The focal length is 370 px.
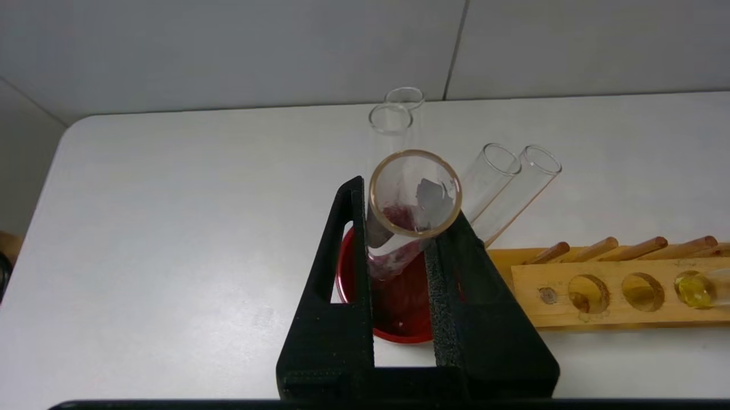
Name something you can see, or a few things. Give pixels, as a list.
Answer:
- cup (399,333)

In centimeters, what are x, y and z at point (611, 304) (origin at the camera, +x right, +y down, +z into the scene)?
(13.9, 5.7, 20.3)

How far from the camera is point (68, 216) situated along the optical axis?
0.343 m

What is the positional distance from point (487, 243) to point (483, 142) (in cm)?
10.0

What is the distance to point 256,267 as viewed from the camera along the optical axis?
31.4 cm

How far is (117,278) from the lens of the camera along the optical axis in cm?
31.7

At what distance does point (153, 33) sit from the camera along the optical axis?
0.291 m

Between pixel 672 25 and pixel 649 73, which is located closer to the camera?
pixel 672 25

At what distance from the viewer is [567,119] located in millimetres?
355

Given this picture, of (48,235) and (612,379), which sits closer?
(612,379)

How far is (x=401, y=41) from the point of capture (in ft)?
0.991

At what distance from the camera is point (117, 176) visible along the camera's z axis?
358mm

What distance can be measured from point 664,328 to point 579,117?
0.642 feet

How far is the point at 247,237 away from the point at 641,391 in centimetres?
32.6

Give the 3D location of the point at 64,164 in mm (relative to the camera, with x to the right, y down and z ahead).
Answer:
(-299, -38, 367)

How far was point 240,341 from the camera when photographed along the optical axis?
11.42 inches

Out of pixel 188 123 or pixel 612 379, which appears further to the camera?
pixel 188 123

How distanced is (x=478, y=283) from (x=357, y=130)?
291 mm
